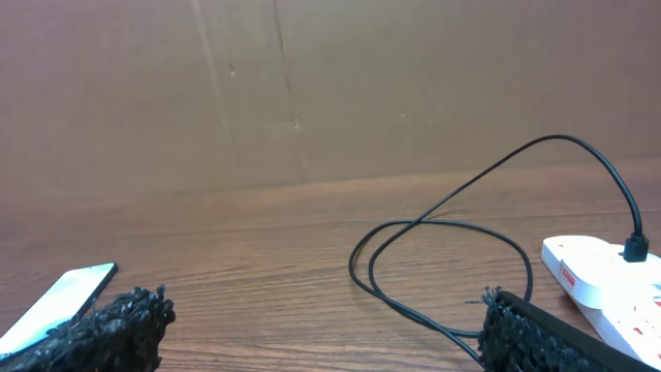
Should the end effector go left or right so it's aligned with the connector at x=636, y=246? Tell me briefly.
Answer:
From the hand's current position, the connector at x=636, y=246 is to the right.
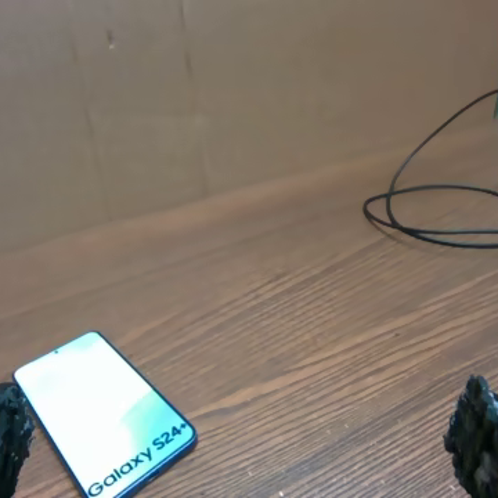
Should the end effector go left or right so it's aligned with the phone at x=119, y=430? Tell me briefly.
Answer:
From the hand's current position, the phone at x=119, y=430 is to the left.
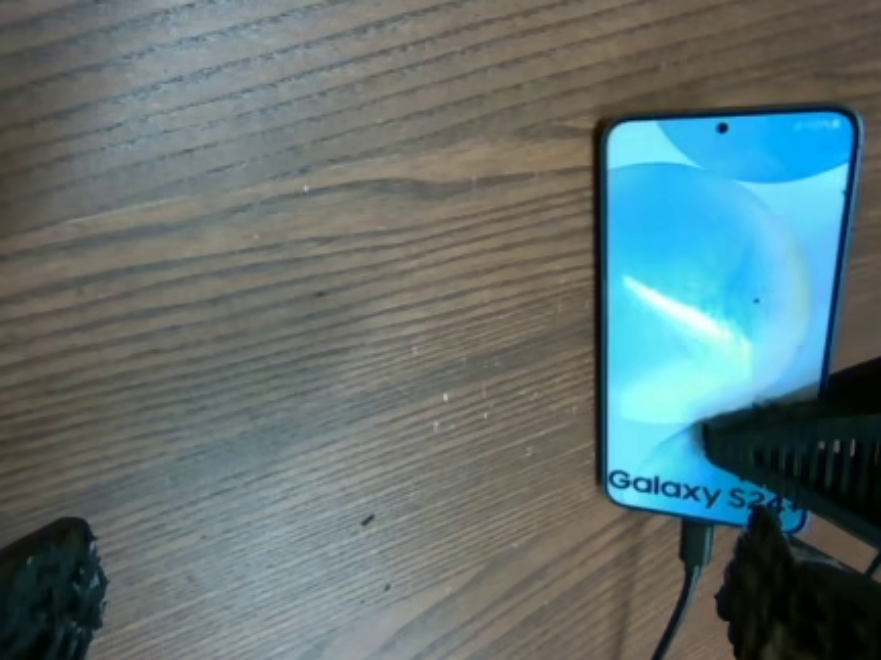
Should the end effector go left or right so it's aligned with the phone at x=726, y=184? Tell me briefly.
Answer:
From the hand's current position, the phone at x=726, y=184 is to the right.
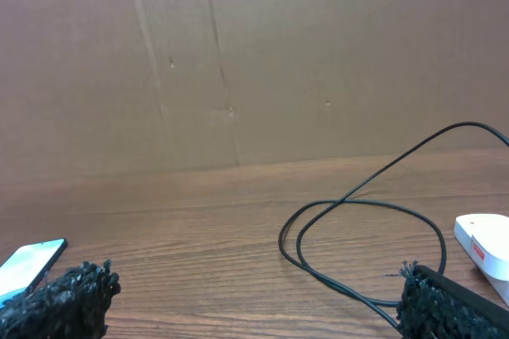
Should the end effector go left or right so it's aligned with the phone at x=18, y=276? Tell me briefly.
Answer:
From the hand's current position, the phone at x=18, y=276 is to the left.
